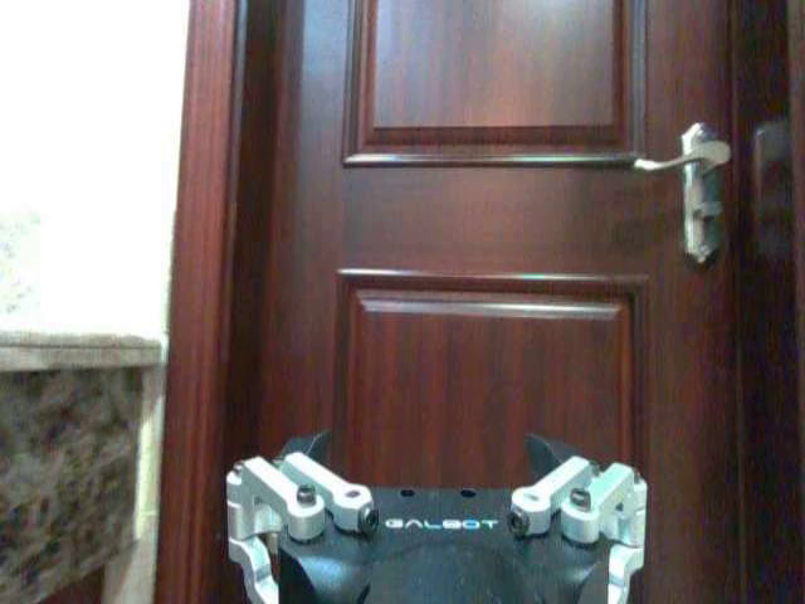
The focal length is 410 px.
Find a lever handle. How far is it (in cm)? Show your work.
Location: (713, 154)
Edge pixels: (636, 169), (730, 153)
Size in pixels = √((730 − 636)² + (169 − 153)²) = 95 px
True size ≈ 11.6 cm
Depth = focal length × true size ÷ size in pixels = 410 × 11.6 ÷ 95 = 50.1 cm
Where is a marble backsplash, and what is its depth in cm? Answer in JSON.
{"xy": [68, 420], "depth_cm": 41.1}
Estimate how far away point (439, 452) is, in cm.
58.9
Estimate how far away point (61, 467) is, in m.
0.408
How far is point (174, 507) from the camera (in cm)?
50.9
